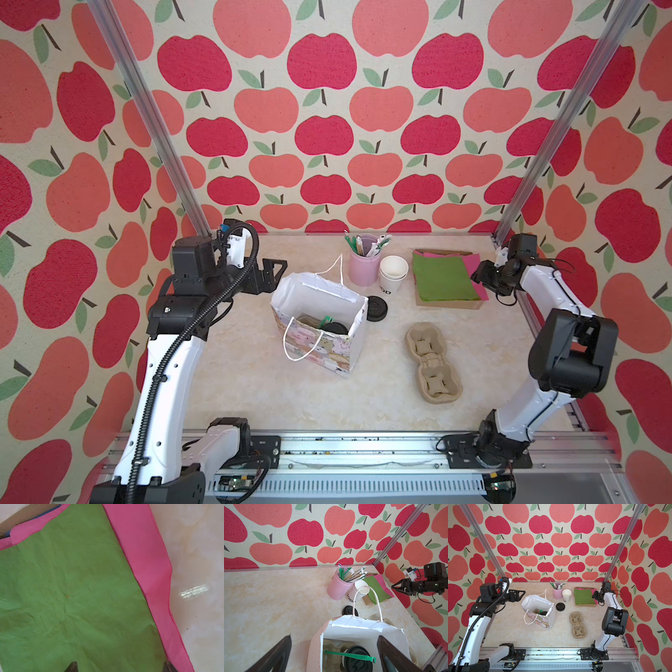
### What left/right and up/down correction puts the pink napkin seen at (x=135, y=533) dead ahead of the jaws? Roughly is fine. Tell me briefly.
Correction is 2 centimetres right and 6 centimetres up.

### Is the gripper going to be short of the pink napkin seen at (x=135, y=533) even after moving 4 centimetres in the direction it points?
Yes.

